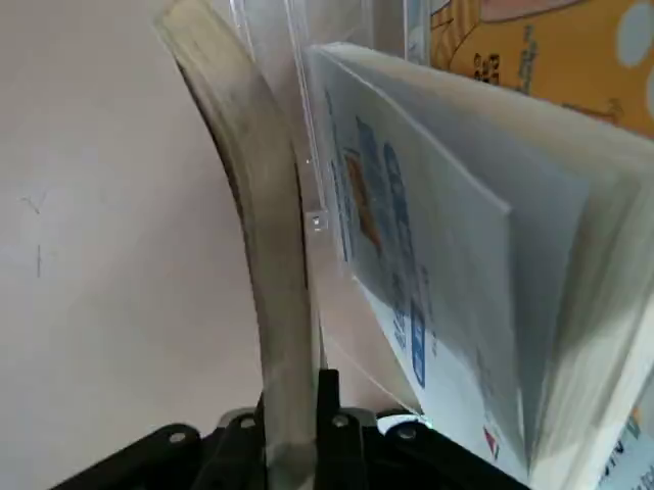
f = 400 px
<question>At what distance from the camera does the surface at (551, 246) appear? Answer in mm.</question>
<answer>Roughly 72 mm.</answer>
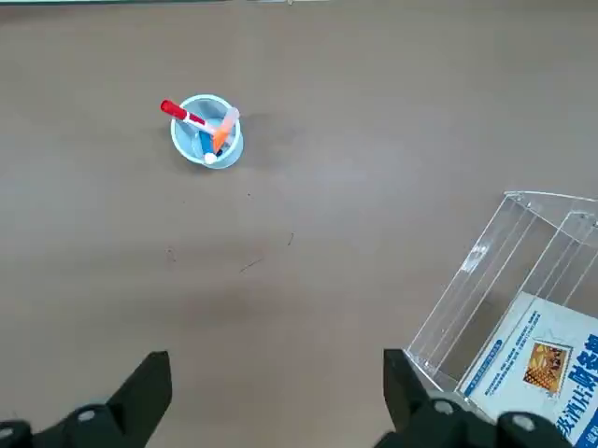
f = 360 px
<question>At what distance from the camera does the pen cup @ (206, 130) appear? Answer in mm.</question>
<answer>Roughly 495 mm.</answer>
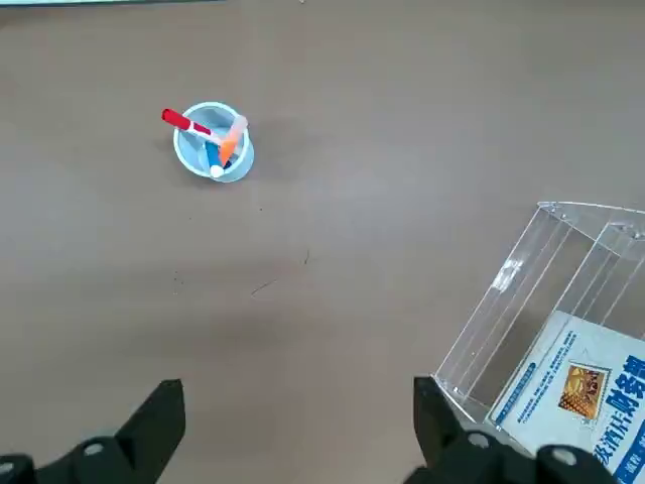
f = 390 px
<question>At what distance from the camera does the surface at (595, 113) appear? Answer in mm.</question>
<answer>Roughly 585 mm.</answer>
